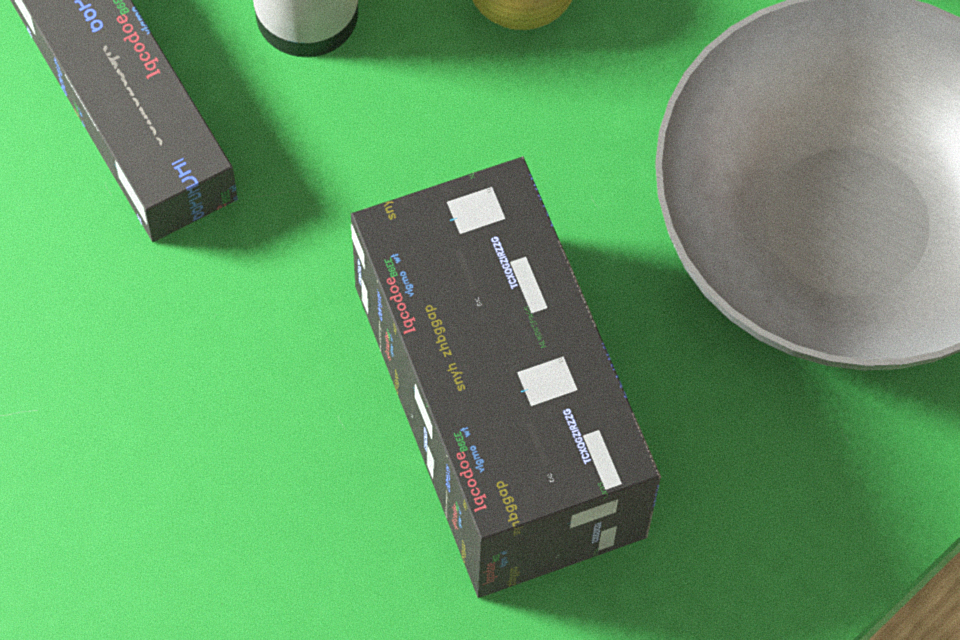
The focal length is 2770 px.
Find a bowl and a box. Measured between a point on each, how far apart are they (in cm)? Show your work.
Bowl: pixel (824, 179), depth ≈ 135.5 cm
Box: pixel (503, 376), depth ≈ 122.4 cm
Offset across the image ≈ 18.4 cm
Depth offset = 135.5 − 122.4 = 13.1 cm
Distance = √(offset across the image² + depth offset²) = √(18.4² + 13.1²) = 22.6 cm
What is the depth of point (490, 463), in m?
1.208
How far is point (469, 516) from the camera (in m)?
1.204
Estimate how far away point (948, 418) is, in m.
1.310
